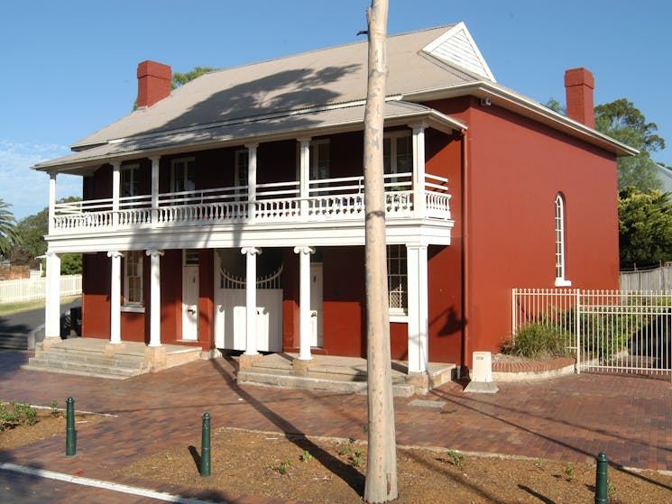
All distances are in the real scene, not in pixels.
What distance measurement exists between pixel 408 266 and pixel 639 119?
54686 mm

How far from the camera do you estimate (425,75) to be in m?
16.1

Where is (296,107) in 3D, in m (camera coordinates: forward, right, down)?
(16.91, -1.02, -3.69)

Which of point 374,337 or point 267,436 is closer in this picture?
point 374,337

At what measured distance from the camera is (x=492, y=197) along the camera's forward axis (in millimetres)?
15641

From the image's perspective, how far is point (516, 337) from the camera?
15.2 m

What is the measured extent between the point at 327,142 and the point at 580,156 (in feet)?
27.5

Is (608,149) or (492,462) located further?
(608,149)

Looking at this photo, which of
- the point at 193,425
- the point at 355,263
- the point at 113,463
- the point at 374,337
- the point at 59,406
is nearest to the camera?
the point at 374,337

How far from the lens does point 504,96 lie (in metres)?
15.3

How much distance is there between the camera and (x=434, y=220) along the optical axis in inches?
546

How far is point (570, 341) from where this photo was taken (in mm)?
15180

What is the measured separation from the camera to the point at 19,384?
16.0 metres

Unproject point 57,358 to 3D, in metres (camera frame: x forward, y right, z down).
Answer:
(18.23, -7.69, 2.94)

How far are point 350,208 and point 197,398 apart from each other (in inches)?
203

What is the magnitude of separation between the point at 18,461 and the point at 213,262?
32.1 ft

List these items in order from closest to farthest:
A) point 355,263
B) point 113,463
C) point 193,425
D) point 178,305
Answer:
1. point 113,463
2. point 193,425
3. point 355,263
4. point 178,305

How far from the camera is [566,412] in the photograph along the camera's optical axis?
1124cm

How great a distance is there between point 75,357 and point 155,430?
8.10m

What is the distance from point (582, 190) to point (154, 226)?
1261cm

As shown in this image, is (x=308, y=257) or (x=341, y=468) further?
(x=308, y=257)

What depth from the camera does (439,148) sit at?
603 inches

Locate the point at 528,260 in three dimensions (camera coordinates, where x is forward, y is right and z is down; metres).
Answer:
(17.02, 4.95, 0.21)
